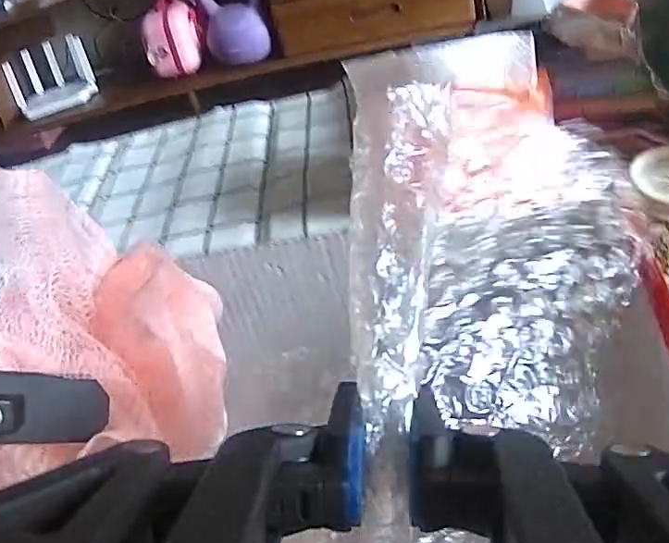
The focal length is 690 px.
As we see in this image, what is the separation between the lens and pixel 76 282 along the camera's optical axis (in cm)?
18.5

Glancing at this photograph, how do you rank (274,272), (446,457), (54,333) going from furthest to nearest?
(274,272)
(54,333)
(446,457)

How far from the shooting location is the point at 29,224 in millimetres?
185

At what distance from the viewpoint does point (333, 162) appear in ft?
1.763

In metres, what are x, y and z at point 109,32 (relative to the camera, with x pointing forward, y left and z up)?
(1.956, 0.702, 0.722)

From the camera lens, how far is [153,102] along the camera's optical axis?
1.967m

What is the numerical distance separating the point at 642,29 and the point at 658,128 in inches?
3.27

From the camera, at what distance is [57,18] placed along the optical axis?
1.826 metres

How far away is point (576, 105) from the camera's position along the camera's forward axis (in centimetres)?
48.9

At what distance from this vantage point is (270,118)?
656 mm

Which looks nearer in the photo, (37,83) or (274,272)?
(274,272)

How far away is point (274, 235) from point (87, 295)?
0.976 feet

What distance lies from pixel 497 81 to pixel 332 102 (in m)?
0.258

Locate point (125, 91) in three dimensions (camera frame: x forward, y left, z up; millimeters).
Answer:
(1838, 595, 500)

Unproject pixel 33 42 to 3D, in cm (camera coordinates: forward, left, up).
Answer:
(182.6, 90.1, 66.3)

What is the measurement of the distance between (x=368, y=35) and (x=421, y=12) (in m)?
0.146

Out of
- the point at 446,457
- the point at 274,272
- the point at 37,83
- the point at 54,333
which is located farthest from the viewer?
the point at 37,83

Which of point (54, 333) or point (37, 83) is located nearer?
point (54, 333)

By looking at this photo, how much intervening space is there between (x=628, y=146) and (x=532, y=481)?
448 mm

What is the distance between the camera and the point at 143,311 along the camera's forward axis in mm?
185

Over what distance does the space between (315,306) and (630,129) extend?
12.65 inches

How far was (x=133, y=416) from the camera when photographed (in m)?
0.179
